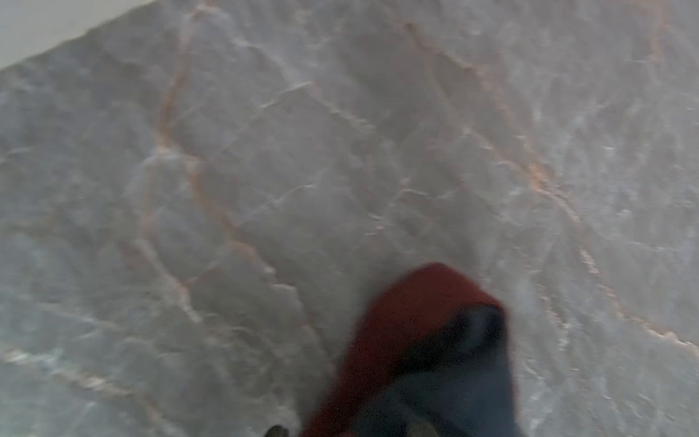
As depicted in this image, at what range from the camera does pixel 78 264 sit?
0.088 metres

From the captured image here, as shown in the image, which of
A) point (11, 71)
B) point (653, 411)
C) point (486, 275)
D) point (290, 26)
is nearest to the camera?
point (11, 71)

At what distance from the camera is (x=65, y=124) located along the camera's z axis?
0.288 ft

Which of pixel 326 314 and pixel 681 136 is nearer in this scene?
pixel 326 314

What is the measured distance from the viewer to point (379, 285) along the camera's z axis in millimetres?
118

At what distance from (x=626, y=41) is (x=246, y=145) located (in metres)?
0.166

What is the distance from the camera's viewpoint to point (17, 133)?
8.4 cm

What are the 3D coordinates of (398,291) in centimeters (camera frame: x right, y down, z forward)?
(1.5, 2.2, 11.9)

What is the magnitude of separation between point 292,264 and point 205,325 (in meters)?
0.027

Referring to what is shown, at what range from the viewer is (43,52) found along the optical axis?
3.42 inches

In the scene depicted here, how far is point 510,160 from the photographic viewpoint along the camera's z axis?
140mm

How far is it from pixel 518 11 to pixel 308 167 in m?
0.098

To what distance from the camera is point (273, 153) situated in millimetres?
106

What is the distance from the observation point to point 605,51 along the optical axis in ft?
0.529

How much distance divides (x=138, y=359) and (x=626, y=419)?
193 millimetres

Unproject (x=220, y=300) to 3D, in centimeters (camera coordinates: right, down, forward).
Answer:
(-3.4, 2.0, 10.0)

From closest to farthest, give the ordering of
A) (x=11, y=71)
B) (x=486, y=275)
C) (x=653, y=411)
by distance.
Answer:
(x=11, y=71), (x=486, y=275), (x=653, y=411)

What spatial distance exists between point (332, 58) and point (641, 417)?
0.193 meters

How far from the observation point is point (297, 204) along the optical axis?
0.356ft

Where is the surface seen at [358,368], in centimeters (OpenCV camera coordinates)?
(0.3, 4.2, 11.3)

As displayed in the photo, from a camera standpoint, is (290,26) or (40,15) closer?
(40,15)

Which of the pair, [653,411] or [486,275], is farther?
[653,411]

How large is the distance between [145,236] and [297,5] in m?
0.071
